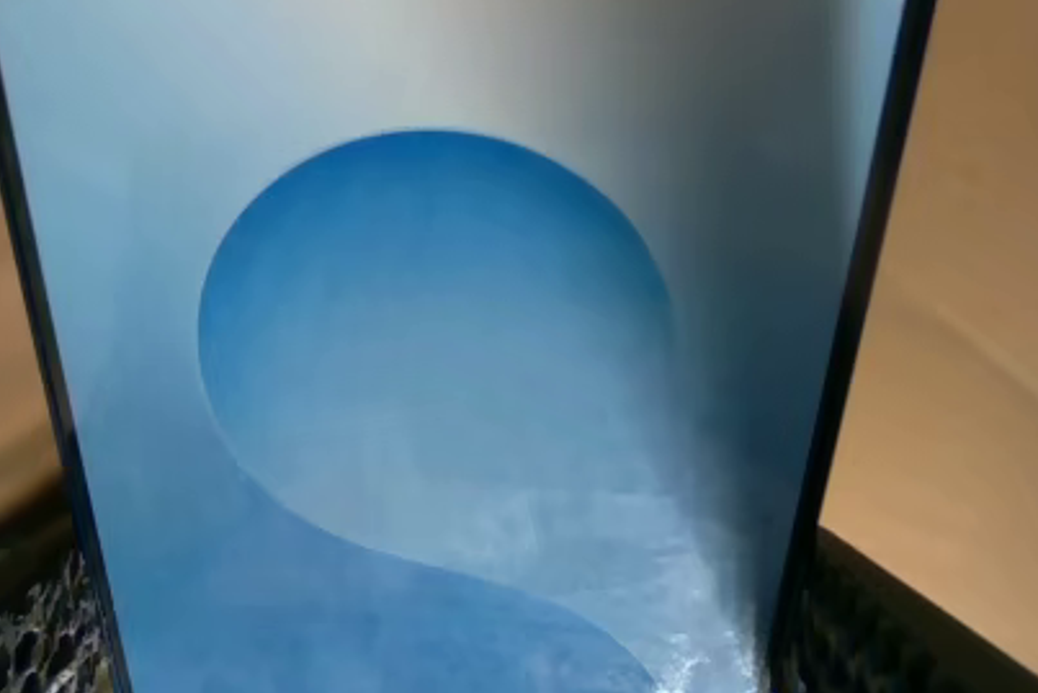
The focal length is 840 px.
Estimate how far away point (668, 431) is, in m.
0.081
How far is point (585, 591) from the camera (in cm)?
8.9
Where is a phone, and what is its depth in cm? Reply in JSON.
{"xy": [446, 73], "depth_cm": 7.0}
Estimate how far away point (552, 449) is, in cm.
8.2
